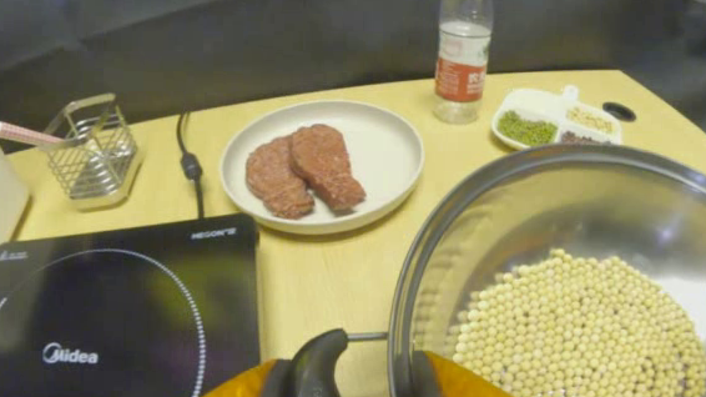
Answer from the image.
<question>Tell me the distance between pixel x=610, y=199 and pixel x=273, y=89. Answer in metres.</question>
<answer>0.498 m.</answer>
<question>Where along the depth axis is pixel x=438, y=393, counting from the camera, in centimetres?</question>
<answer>11.2 cm.</answer>
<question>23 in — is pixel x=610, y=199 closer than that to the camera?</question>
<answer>Yes.</answer>
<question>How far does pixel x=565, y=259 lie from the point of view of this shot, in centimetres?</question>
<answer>25.7 cm.</answer>
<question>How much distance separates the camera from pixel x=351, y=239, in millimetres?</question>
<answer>378 mm.</answer>
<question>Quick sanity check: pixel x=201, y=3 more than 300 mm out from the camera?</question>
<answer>Yes.</answer>
